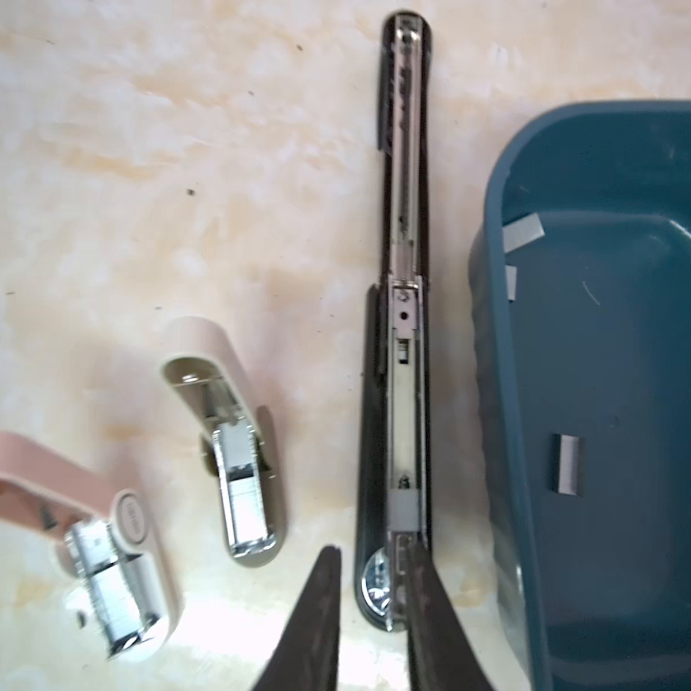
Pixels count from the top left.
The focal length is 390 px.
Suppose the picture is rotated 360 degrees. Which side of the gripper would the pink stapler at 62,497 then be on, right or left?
left
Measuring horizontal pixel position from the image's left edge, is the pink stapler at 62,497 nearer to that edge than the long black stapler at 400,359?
yes
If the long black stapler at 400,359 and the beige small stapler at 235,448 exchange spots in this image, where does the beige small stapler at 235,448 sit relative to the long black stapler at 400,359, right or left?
right
